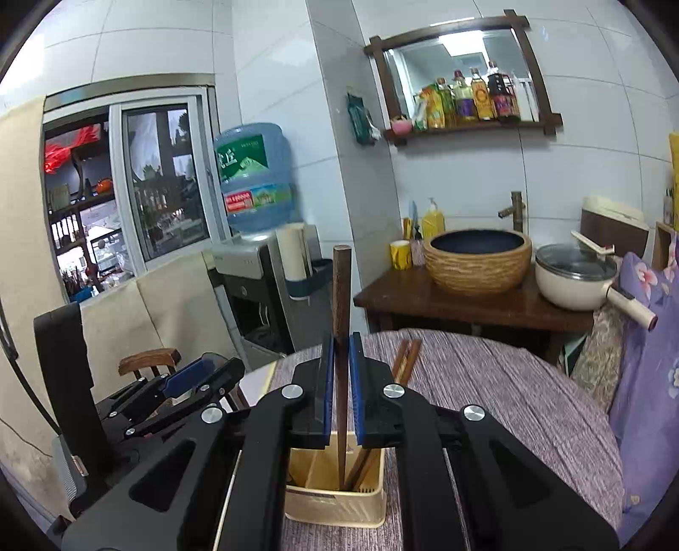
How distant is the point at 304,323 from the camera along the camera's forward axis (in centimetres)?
95.8

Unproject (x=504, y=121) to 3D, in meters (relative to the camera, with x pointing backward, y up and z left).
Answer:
(-0.675, 0.544, -0.586)

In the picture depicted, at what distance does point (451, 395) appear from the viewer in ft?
1.329

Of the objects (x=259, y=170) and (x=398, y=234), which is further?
(x=398, y=234)

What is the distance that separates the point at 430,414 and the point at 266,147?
893mm

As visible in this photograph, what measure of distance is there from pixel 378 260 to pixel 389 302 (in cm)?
25.7

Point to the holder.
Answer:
(335, 505)

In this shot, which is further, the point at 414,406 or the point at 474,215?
the point at 474,215

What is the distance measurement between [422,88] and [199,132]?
0.973 metres

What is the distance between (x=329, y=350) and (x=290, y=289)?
749mm

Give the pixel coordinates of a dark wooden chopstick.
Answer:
[340, 288]

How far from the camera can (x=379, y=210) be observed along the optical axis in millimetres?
1027

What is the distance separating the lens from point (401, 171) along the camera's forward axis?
109.6 centimetres

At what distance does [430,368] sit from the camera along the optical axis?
1.609 feet

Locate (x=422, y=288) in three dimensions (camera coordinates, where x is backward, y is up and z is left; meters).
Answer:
(-0.859, -0.049, -0.280)

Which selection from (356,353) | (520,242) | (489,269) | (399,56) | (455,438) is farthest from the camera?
(399,56)

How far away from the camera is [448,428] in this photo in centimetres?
6.6

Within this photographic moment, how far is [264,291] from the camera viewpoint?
83.2cm

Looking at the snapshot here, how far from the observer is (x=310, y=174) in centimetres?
89.8
